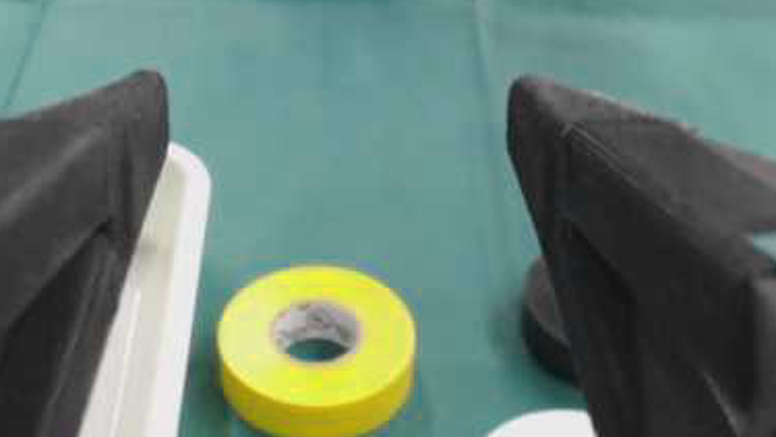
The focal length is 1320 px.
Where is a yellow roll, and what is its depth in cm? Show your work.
Pixel: (338, 398)
Endpoints: (220, 355), (414, 355)
Size in the image = 414 − 220 = 194 px
Real size ≈ 7.2 cm
Distance from the camera = focal length × real size ÷ size in the image = 1320 × 7.2 ÷ 194 = 49.0 cm
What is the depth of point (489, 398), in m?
0.498
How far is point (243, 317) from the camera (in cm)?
50.5
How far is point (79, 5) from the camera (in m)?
0.738
